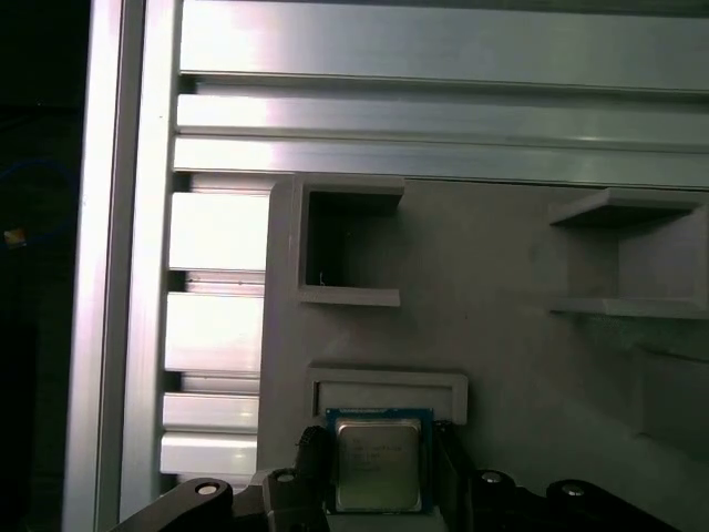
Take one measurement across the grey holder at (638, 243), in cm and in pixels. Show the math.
Actual span ≈ 3.8 cm
Edges: (629, 190), (629, 316)
Span in pixels = 316 - 190 = 126 px
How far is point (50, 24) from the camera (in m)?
1.026
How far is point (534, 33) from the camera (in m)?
0.173
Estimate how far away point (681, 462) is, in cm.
16.1
